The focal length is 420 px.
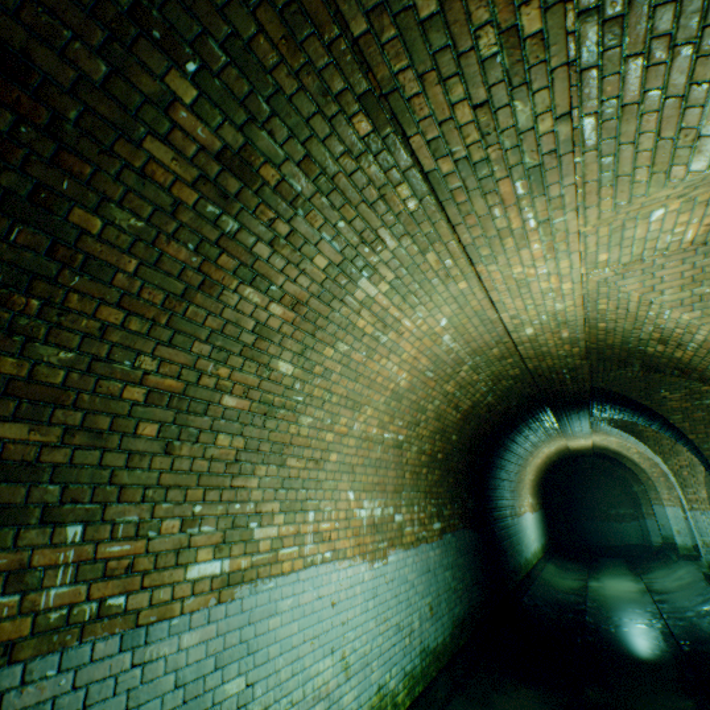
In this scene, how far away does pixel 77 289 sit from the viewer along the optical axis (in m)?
1.96

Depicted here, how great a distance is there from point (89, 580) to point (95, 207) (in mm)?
1847

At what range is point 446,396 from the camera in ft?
20.9

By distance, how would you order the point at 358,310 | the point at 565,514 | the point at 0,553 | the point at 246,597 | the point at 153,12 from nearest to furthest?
the point at 153,12 → the point at 0,553 → the point at 246,597 → the point at 358,310 → the point at 565,514

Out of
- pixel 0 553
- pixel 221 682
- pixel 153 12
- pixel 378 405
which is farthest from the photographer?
pixel 378 405

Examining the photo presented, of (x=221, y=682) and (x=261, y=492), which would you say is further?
(x=261, y=492)

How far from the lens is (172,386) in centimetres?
255

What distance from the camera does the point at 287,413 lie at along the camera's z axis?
140 inches

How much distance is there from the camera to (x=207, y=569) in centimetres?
278

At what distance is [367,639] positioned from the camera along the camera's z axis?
14.6 feet

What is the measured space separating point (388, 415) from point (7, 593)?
3.91m

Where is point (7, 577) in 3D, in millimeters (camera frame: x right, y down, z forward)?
(-1535, 979, 1803)

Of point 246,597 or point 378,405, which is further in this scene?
point 378,405

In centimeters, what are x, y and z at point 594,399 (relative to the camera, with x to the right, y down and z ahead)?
(526, 96, 965)

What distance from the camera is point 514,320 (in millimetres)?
4891

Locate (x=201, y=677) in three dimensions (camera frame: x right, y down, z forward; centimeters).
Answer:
(-95, 199, 261)

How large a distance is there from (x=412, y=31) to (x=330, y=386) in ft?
9.15

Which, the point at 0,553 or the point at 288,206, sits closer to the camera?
the point at 0,553

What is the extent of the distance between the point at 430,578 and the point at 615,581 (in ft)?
42.9

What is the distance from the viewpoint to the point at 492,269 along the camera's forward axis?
12.4 feet

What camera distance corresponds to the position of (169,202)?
2090 mm

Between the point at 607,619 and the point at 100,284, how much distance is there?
13.4 m

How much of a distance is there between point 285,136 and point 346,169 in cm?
46
